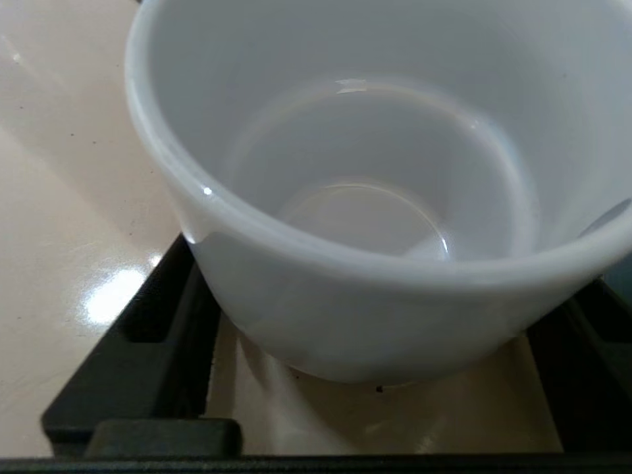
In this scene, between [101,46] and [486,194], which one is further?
[101,46]

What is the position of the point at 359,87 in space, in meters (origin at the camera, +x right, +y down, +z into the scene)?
(0.012, -0.040, 0.114)

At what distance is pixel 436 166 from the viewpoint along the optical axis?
0.368 feet

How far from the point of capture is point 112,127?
0.131 metres

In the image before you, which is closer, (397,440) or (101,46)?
(397,440)

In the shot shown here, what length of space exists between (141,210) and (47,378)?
4.5 centimetres

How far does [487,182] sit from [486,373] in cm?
4.6

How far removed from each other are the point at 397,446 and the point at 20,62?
0.540ft

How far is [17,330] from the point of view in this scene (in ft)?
0.333

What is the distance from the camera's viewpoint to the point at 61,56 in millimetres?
147

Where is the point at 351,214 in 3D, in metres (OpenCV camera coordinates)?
(0.010, -0.006, 0.117)

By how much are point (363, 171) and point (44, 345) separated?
0.089m

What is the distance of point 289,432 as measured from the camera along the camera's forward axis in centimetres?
9.5

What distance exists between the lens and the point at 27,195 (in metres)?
0.120

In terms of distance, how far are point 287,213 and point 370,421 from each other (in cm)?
5.6

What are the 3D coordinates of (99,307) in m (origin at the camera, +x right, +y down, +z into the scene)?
(-0.052, 0.017, 0.104)

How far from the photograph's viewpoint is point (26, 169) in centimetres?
12.4

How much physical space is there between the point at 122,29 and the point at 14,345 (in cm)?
11.3

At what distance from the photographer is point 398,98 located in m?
0.112

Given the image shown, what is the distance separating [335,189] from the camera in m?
0.119
